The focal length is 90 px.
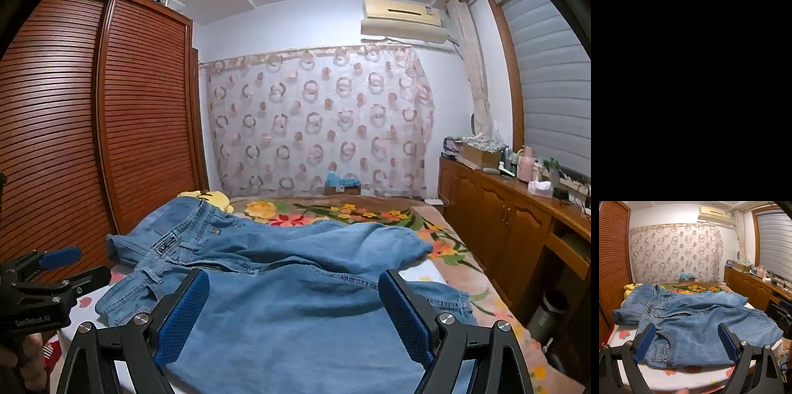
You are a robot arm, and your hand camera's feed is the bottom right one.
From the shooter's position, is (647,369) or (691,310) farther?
(691,310)

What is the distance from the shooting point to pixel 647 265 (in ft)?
5.84

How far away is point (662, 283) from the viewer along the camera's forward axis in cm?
201.8

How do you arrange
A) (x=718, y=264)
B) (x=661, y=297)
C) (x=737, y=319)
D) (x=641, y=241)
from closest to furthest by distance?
(x=737, y=319) → (x=661, y=297) → (x=641, y=241) → (x=718, y=264)

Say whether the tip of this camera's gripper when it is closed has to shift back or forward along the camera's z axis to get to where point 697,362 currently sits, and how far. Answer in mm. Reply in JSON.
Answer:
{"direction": "forward", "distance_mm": 34}

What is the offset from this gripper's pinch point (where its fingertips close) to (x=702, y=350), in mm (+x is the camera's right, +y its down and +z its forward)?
(33, 88, 66)

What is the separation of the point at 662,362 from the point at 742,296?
496 mm

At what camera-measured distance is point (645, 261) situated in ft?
5.67

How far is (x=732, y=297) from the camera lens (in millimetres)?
481

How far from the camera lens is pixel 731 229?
1.74m

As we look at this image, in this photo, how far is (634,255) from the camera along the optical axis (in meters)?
1.59

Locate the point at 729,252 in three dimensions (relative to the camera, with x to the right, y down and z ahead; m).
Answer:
(0.878, -1.110, 2.008)

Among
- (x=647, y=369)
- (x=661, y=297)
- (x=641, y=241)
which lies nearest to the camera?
(x=647, y=369)

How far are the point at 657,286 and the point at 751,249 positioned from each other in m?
2.09

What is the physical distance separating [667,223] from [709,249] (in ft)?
3.65

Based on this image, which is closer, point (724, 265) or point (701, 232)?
point (701, 232)

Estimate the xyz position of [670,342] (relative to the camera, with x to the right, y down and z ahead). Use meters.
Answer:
(-0.064, 0.118, 0.215)

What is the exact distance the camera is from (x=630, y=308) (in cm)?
26.8

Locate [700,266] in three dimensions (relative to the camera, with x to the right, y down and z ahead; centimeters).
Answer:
(11.2, -71.7, 202.5)

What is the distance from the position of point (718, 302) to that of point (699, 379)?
0.943 feet

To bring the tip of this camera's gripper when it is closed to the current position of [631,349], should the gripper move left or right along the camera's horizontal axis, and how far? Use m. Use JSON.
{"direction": "left", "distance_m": 0.039}

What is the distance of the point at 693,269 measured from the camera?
2.03 metres

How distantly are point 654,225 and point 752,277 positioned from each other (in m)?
2.19

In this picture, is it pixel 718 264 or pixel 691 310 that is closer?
pixel 691 310

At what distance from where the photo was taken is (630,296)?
0.35 m

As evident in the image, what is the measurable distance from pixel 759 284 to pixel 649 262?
2173 millimetres

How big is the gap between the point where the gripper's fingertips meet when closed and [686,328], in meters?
0.15
